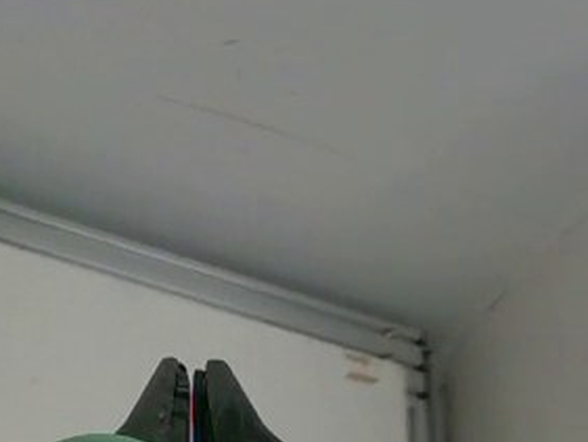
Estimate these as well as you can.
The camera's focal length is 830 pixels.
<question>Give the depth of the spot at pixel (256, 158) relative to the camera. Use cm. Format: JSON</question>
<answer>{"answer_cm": 68.7}</answer>
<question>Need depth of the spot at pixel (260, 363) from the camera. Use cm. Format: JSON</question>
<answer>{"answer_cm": 71.1}</answer>
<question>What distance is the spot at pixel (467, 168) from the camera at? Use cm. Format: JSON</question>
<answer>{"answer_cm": 69.0}</answer>
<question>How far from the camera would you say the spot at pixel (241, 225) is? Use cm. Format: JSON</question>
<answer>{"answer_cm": 74.3}</answer>
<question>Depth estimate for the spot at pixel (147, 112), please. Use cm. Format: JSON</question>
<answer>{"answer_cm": 65.3}</answer>
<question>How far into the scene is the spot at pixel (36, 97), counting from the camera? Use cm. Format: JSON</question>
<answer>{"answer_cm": 64.4}</answer>
